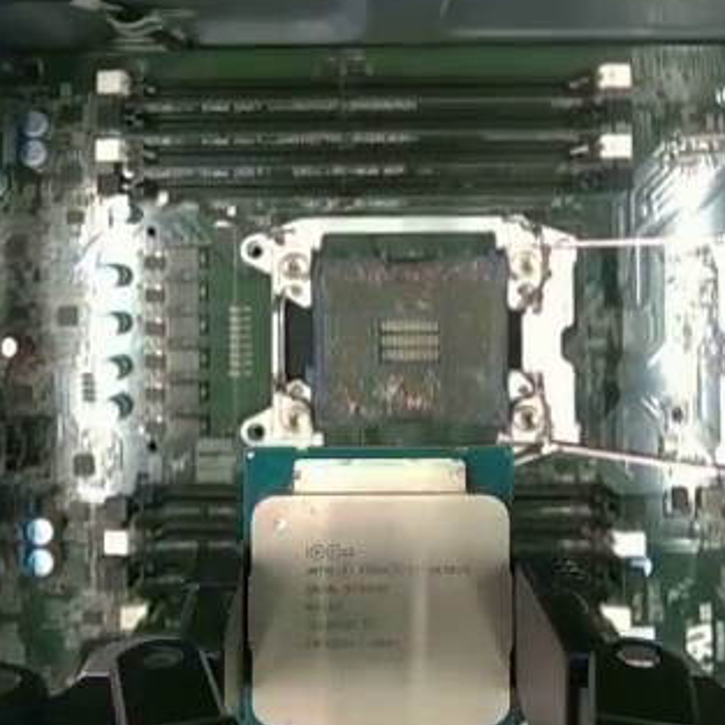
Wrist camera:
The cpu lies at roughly 15 centimeters from the camera.
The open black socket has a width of 7 centimeters.
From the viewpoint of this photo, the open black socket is 28 centimeters away.
